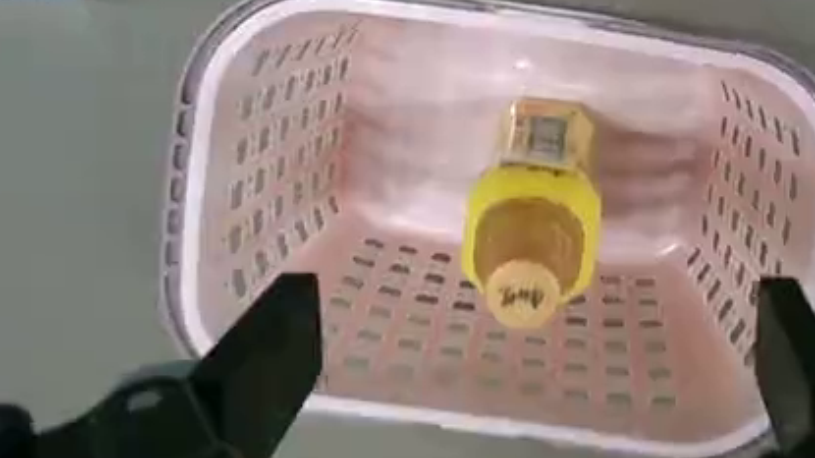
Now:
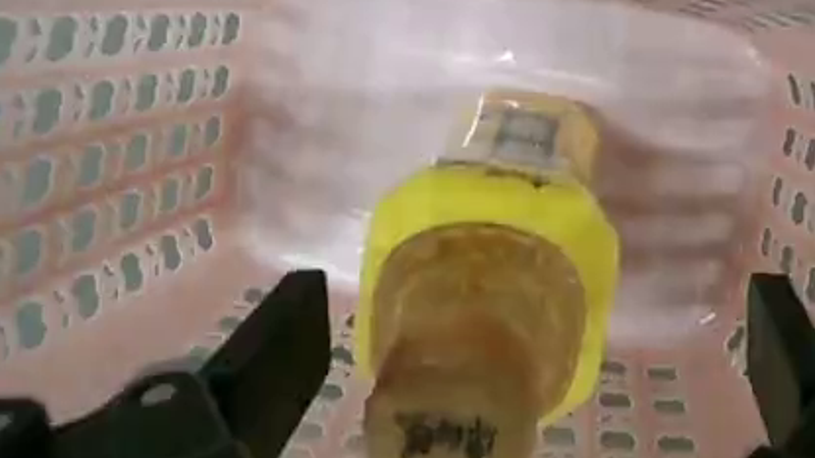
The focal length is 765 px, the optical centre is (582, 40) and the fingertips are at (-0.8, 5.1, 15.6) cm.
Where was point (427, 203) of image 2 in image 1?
[498, 187]
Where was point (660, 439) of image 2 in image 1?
[641, 321]
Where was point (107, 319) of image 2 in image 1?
[293, 258]
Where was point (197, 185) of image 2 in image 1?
[328, 172]
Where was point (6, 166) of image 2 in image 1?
[250, 173]
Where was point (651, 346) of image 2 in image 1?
[637, 264]
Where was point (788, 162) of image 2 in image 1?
[723, 139]
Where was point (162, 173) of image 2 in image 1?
[312, 167]
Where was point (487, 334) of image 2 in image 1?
[536, 250]
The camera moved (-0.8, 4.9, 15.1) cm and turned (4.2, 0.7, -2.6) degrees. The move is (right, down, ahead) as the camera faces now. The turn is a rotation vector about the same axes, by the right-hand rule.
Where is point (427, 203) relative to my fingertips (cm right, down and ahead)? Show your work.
In image 1: (498, 187)
Lens distortion: small
Without the rotation = (498, 187) rotated by (-4.2, -0.7, 2.6) degrees = (479, 242)
Shift in x = 479 - 427 = 52 px
Pixels from centre = 479 - 582 = -103 px
Depth = (focal length * move right - pixels from centre * move ahead) / shift = (765 * (-0.8) - (-103) * 15.1) / 52 = (-612 - (-1555.3)) / 52 = 943.3 / 52 = 18.1 cm
Right of the camera = (x - centre x) * depth / focal length = (427 - 582) * 18.1 / 765 = -3.7 cm
Down from the camera = (y - centre y) * depth / focal length = (203 - 40) * 18.1 / 765 = 3.9 cm
From the fingertips = (right, down, depth) - fingertips = (-3.7, 3.9, 18.1) - (-0.8, 5.1, 15.6) = (-2.9, -1.2, 2.5) cm
Between the fingers? no
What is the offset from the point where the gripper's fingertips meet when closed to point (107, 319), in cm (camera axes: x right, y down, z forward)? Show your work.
In image 1: (293, 258)
Lens distortion: small
Without the rotation = (293, 258) rotated by (-4.2, -0.7, 2.6) degrees = (264, 307)
Shift in x = 264 - 107 = 157 px
Pixels from centre = 264 - 582 = -318 px
Depth = (focal length * move right - pixels from centre * move ahead) / shift = (765 * (-0.8) - (-318) * 15.1) / 157 = (-612 - (-4801.8)) / 157 = 4189.8 / 157 = 26.7 cm
Right of the camera ~ -16.8 cm
Down from the camera ~ 9.9 cm
From the fingertips = (right, down, depth) - fingertips = (-16.8, 9.9, 26.7) - (-0.8, 5.1, 15.6) = (-16.0, 4.8, 11.1) cm
Between the fingers? no
